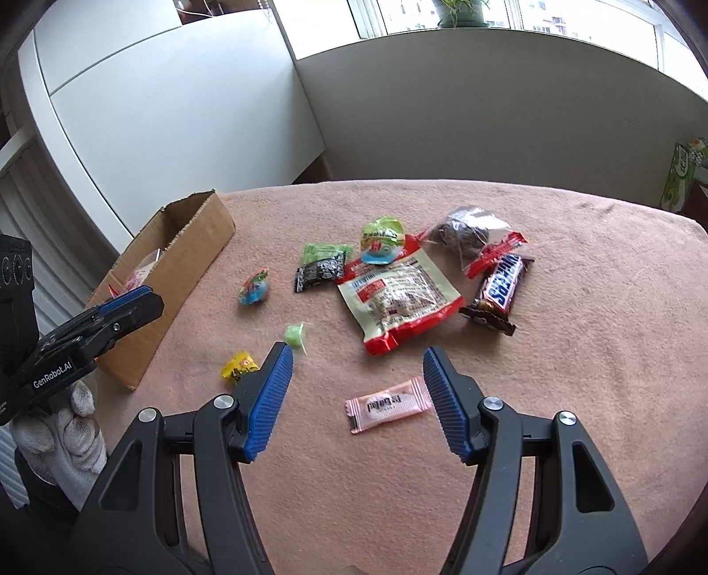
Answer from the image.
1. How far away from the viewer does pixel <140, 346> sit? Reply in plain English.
Estimated at 21.6 cm.
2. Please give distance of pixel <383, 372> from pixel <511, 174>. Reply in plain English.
About 71.2 cm apart.
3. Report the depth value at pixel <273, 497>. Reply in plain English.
12.5 cm.
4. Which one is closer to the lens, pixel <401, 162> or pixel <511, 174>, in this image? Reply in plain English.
Closer: pixel <511, 174>
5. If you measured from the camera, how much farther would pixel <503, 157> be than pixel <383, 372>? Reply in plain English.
Depth difference is 43.4 cm.
